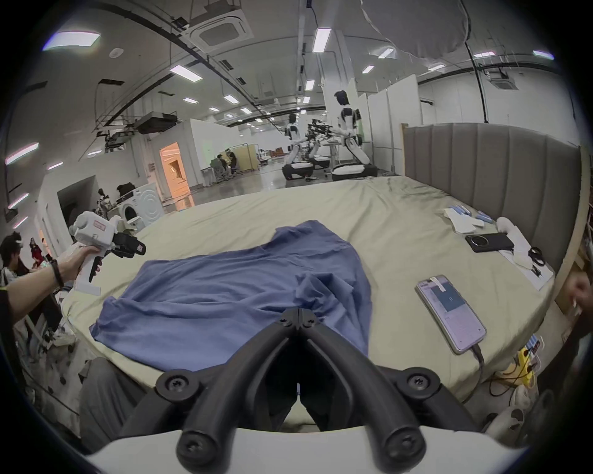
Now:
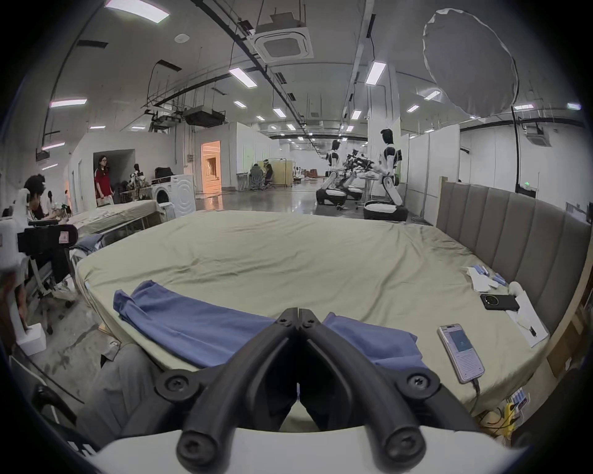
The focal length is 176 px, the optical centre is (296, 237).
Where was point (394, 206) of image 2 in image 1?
[361, 166]
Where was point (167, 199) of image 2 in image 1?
[135, 214]
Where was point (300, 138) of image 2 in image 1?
[258, 120]
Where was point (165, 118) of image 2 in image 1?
[118, 135]
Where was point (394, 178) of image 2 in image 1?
[356, 138]
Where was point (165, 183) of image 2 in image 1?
[129, 199]
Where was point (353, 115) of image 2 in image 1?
[307, 85]
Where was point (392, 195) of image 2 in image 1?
[358, 155]
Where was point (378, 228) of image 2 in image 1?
[340, 188]
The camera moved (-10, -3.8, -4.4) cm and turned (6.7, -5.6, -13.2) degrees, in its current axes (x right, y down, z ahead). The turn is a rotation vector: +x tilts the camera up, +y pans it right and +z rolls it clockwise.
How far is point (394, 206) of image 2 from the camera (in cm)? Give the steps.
In image 1: (361, 166)
Lens distortion: too large to triangulate
Depth ≈ 240.0 cm
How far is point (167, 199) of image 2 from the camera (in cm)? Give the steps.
In image 1: (135, 214)
Lens distortion: too large to triangulate
Depth ≈ 232.3 cm
